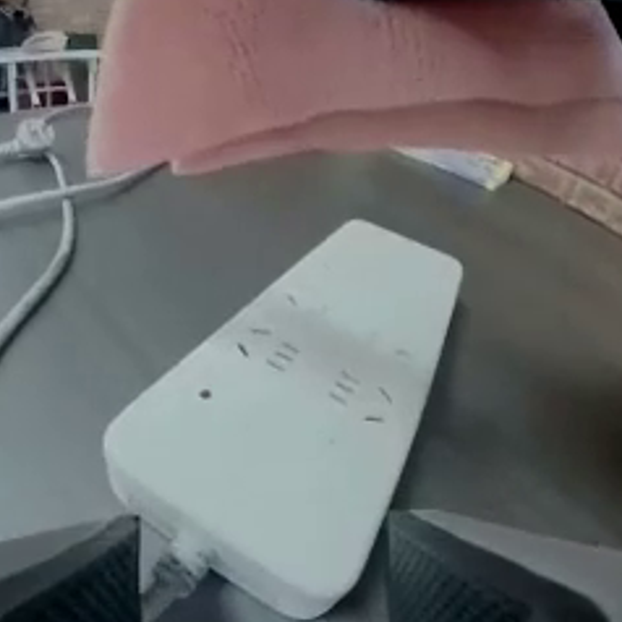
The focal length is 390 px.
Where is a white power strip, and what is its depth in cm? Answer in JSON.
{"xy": [267, 456], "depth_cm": 11.4}
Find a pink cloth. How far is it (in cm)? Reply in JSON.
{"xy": [239, 56], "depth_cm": 9.3}
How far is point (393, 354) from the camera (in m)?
0.16
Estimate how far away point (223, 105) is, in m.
0.10
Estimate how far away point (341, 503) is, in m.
0.11
